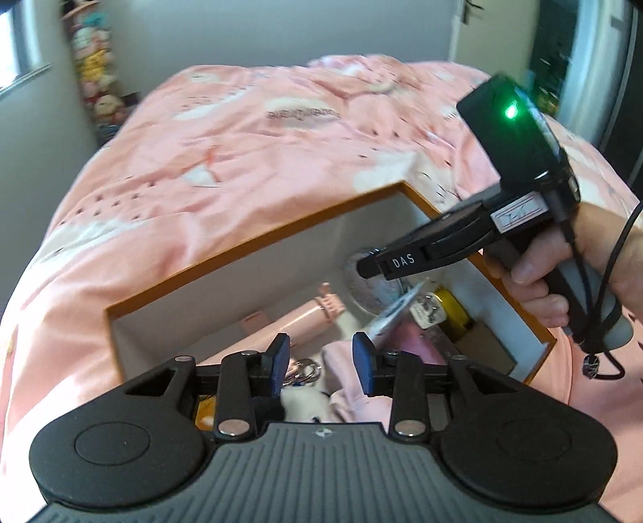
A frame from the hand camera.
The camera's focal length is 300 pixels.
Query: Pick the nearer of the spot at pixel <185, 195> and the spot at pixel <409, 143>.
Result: The spot at pixel <185, 195>
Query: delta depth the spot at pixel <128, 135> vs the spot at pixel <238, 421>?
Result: 513mm
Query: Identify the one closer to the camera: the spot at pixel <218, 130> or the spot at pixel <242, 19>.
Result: The spot at pixel <218, 130>
